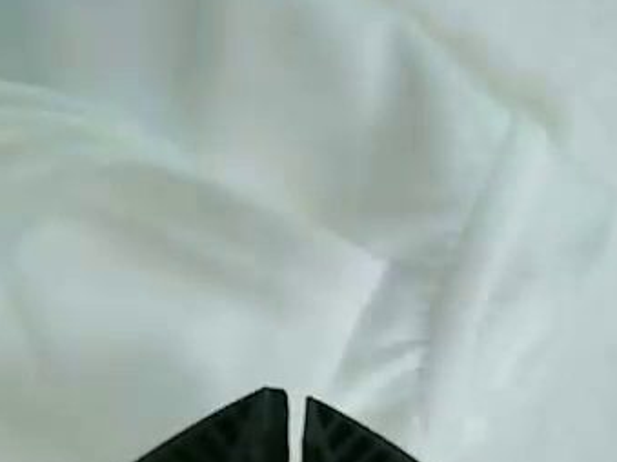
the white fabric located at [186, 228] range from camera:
0.163m
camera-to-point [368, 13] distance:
0.158m
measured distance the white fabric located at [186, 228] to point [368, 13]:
0.054m
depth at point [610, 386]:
0.175m
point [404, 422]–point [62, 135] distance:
0.091m
